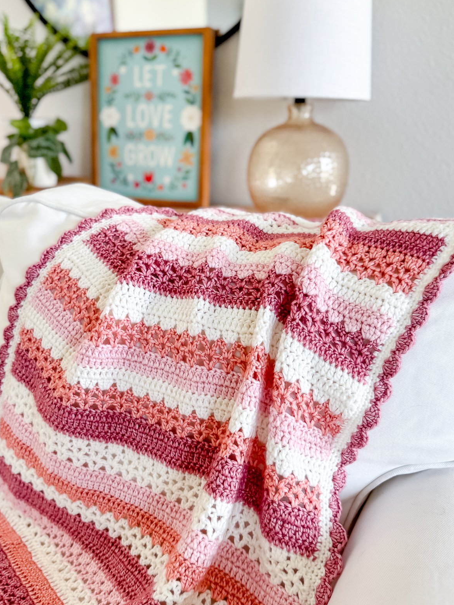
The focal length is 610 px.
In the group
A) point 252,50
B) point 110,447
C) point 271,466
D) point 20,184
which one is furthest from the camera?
point 20,184

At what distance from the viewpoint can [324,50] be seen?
1.20 metres

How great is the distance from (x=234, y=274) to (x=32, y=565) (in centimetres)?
45

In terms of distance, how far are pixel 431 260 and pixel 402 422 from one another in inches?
6.8

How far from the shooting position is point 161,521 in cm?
70

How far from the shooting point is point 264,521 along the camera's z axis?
620 mm

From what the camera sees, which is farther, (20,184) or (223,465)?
(20,184)

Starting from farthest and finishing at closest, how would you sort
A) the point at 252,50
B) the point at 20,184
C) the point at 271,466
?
the point at 20,184
the point at 252,50
the point at 271,466

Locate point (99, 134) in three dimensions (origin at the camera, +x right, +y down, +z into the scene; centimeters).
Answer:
(-35, -46, 172)

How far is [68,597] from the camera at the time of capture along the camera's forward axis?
698mm

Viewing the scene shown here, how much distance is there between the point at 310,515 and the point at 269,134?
96 cm

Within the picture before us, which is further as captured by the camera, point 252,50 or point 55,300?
point 252,50

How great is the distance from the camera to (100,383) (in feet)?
2.47

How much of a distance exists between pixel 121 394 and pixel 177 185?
38.4 inches

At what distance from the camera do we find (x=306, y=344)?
64 cm

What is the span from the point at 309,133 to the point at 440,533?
3.16ft

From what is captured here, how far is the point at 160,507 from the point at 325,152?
88 centimetres

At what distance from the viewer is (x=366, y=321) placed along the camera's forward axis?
24.9 inches

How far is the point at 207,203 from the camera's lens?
1602mm

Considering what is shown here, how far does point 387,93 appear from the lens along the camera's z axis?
1.44 meters

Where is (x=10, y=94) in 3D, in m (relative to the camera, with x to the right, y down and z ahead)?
(-0.58, -0.56, 1.66)

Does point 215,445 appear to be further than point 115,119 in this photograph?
No

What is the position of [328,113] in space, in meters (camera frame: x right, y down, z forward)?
(0.25, -0.46, 1.51)
